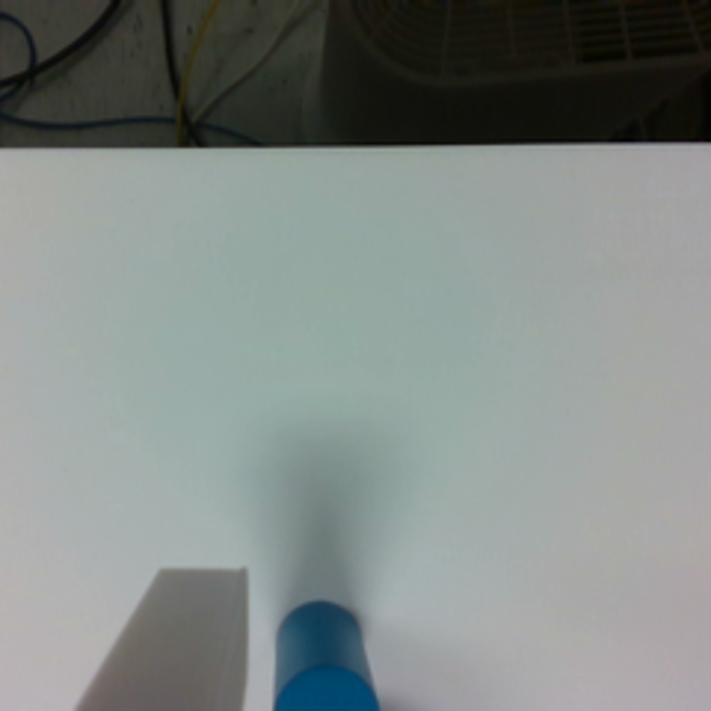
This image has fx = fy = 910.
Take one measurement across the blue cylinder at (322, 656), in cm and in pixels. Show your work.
True size ≈ 2.6 cm
Opposite edges: (276, 656), (365, 656)
Apparent size = 365 − 276 = 89 px
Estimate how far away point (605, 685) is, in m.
0.299
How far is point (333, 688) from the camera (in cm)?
24.0
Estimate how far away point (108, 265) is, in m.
0.298
